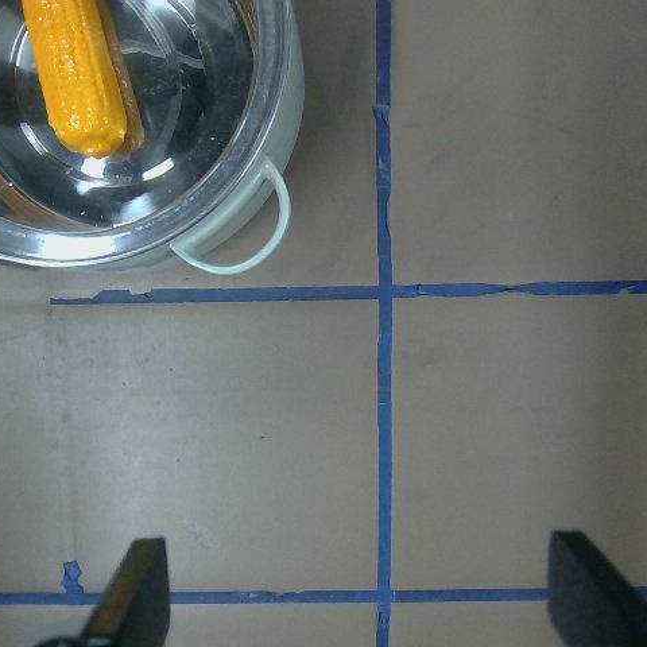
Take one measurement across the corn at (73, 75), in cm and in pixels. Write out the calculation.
Actual size ≈ 4.3 cm
Edges: (41, 83), (113, 66)
Size in the image = √((113 - 41)² + (83 - 66)²) = 74 px
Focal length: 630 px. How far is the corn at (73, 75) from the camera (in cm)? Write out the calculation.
Distance from the camera = focal length × actual size / size in the image = 630 × 4.3 / 74 = 36.6 cm
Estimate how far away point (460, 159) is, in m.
0.452
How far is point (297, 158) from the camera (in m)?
0.453
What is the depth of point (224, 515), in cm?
48.4
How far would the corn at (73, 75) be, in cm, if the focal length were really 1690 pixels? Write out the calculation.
Distance from the camera = focal length × actual size / size in the image = 1690 × 4.3 / 74 = 98.2 cm
